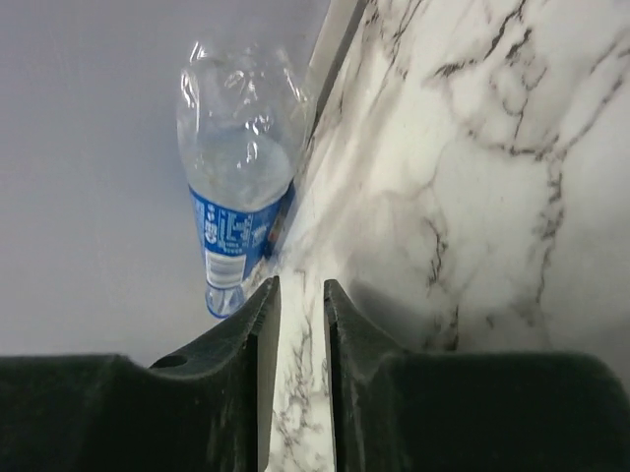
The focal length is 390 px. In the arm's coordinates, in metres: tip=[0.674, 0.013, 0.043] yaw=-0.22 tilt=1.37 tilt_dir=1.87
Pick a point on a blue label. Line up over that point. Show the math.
Blue label: pixel (232, 236)
Going straight down, the gripper lands at: (345, 288)
Error right in the image ≈ -0.065 m
Error up in the image ≈ 0.030 m
Image right, in the arm's axes = (cos(yaw), sin(yaw)) = (cos(-0.22), sin(-0.22)) = (0.976, -0.218)
Image up, in the arm's axes = (-sin(yaw), cos(yaw)) = (0.218, 0.976)
Move = error right * image right + error up * image up = -0.065 * (0.976, -0.218) + 0.030 * (0.218, 0.976) = (-0.057, 0.043) m
Target = tip + move = (0.674, 0.013) + (-0.057, 0.043) = (0.617, 0.056) m
Distance to move = sqrt((-0.057)^2 + 0.043^2) = 0.071 m
Already lined up (within 0.02 m)? 0.071 >= 0.02, so no
